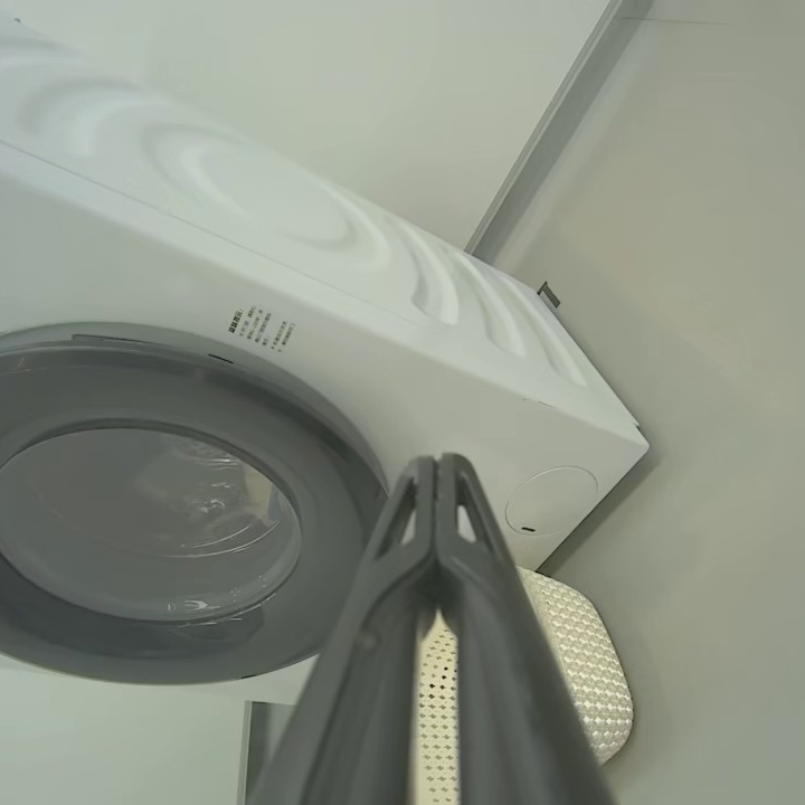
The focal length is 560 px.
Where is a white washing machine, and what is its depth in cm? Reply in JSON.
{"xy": [109, 353], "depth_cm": 39.4}
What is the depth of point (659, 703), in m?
0.515
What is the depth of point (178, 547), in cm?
62.5
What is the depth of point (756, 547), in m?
0.490
